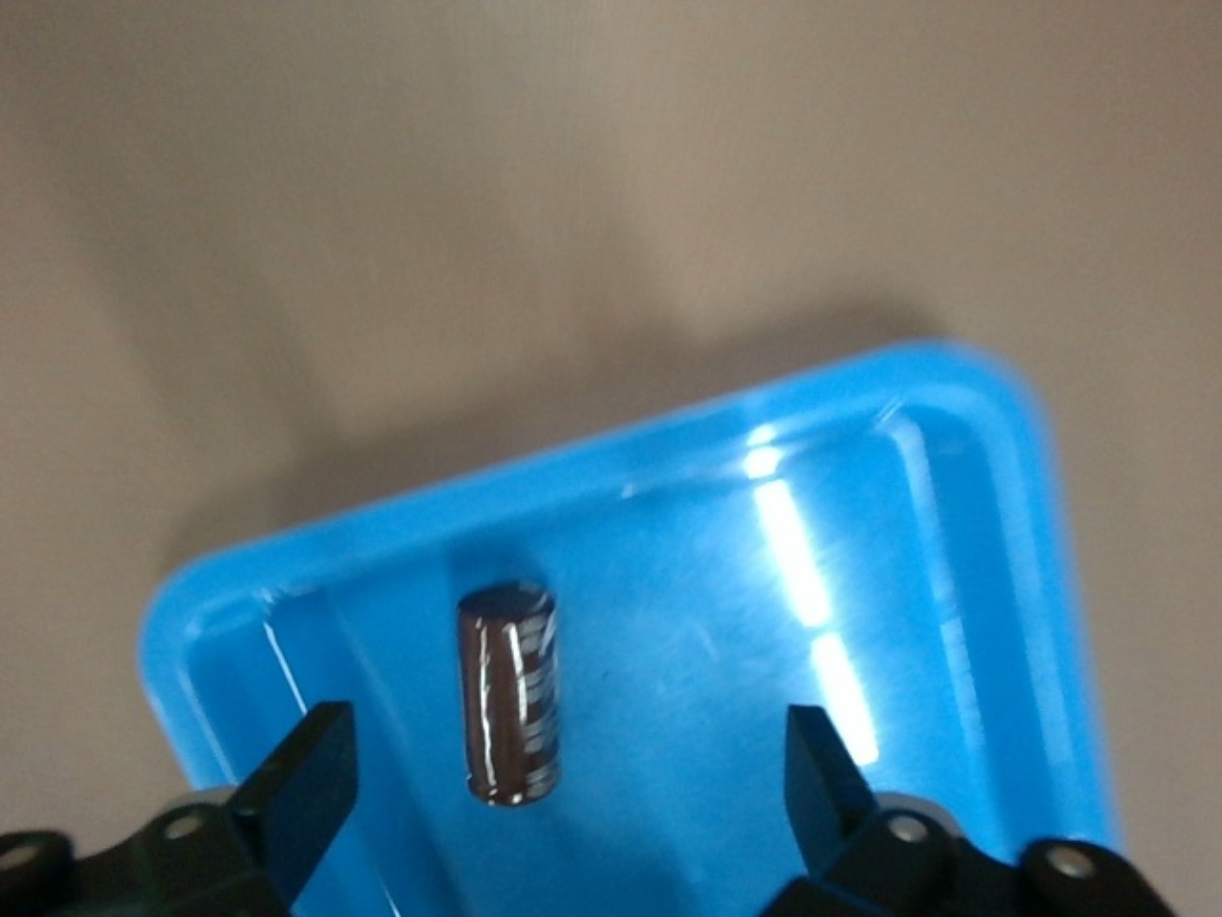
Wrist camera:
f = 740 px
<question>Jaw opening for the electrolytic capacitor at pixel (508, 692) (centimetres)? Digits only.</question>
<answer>2.8</answer>
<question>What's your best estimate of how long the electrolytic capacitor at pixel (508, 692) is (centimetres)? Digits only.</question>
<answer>6.8</answer>
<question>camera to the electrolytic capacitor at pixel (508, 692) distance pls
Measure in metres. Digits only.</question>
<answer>0.212</answer>
